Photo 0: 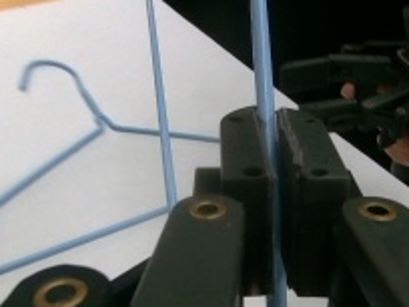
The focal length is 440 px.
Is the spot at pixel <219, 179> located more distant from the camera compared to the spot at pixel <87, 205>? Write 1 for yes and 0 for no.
0
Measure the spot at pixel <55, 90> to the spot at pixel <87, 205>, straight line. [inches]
5.3 in
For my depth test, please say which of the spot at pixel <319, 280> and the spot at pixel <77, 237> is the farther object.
The spot at pixel <77, 237>
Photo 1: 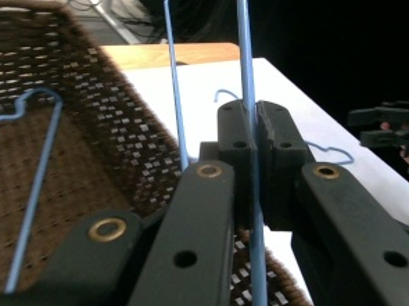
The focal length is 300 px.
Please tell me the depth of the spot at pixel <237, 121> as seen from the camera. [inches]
4.1 in
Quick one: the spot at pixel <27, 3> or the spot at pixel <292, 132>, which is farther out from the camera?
The spot at pixel <27, 3>
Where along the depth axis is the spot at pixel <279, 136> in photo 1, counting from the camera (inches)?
3.6 in
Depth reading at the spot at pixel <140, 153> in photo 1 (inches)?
10.9 in
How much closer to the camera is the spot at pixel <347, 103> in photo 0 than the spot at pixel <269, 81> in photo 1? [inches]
14.3 in
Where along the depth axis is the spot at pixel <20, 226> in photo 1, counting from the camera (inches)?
10.6 in
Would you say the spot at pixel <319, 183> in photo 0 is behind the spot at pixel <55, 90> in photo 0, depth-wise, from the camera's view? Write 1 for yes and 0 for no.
0
